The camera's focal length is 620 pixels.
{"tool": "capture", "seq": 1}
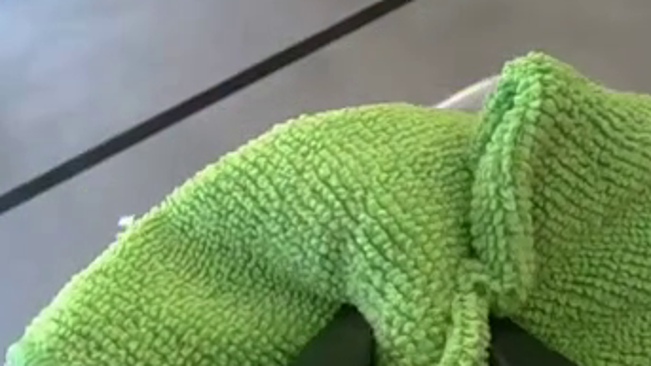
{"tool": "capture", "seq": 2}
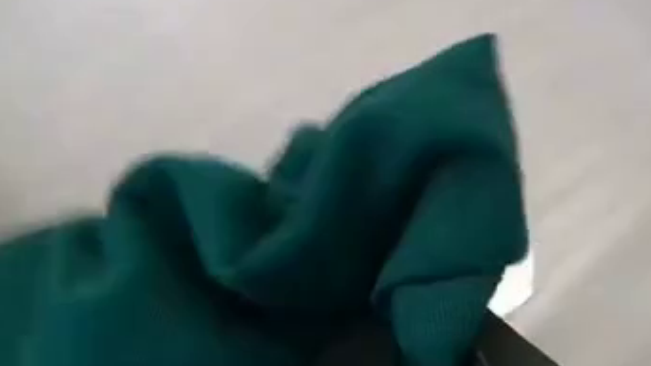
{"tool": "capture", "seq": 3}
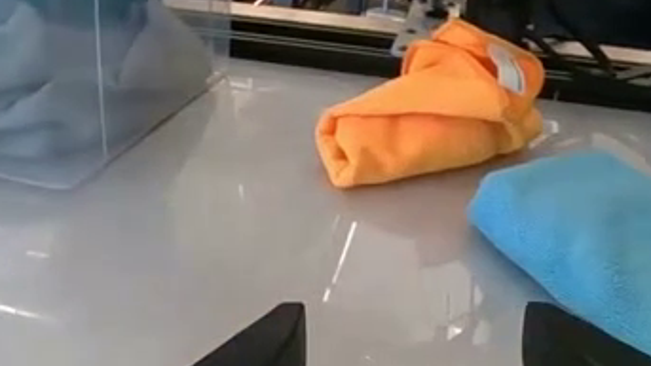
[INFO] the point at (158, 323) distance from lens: 0.26 meters
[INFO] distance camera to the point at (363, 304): 0.27 meters
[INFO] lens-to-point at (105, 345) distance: 0.24 meters
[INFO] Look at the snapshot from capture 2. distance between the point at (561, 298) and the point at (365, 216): 0.07 meters
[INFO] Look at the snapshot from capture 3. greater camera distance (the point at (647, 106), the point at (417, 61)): the point at (647, 106)
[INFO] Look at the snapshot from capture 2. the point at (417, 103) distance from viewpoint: 0.10 meters
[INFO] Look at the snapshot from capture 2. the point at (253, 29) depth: 0.16 meters
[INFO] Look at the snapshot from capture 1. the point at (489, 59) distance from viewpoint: 1.70 meters
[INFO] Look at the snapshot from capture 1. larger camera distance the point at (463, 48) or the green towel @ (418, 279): the point at (463, 48)
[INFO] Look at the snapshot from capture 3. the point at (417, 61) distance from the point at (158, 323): 0.23 meters
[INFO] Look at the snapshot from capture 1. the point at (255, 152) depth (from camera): 0.11 meters
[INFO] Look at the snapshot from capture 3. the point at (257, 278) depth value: 0.28 meters
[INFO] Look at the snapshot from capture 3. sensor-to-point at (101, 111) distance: 0.35 meters
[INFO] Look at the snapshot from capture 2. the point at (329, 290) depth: 0.10 meters
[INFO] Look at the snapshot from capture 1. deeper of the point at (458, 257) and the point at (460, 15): the point at (460, 15)
